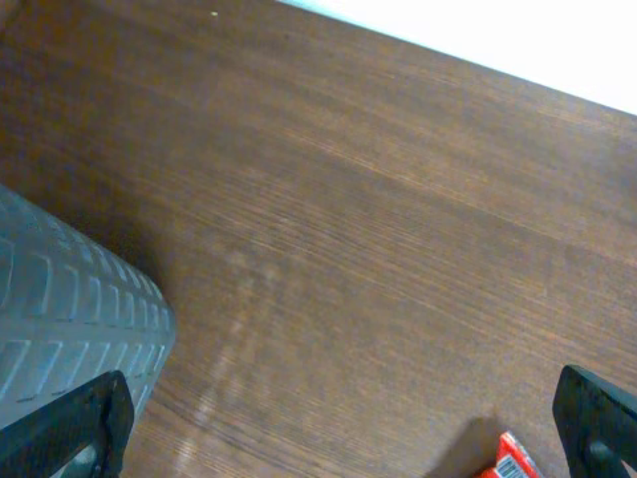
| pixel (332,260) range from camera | 39 cm |
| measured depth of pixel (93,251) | 25 cm |
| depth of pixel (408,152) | 41 cm |
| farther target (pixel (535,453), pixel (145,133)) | pixel (145,133) |
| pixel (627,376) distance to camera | 34 cm |
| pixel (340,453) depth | 35 cm |
